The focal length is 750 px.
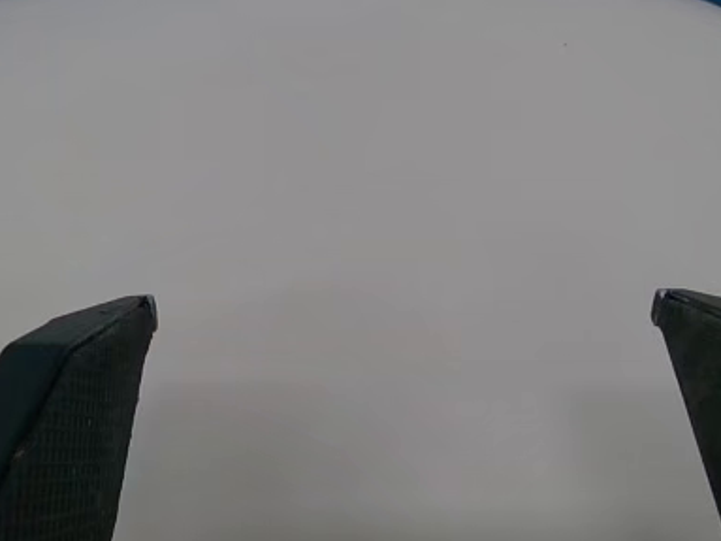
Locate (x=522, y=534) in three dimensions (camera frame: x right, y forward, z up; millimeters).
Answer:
(24, 114, -40)

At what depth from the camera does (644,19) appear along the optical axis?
0.724 ft

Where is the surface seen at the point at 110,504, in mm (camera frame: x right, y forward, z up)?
(-28, 83, -26)

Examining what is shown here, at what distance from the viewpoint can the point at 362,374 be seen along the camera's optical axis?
0.430 ft

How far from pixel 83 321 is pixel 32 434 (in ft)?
0.078

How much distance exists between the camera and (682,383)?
0.322ft

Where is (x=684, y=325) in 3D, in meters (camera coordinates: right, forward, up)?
(0.042, 0.098, -0.007)

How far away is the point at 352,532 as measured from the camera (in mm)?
112

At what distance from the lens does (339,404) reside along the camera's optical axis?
125 millimetres

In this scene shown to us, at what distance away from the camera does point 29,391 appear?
69 mm

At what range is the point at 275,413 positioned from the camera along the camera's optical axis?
120 mm

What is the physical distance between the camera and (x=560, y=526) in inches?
4.43

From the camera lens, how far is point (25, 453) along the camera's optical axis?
63 mm
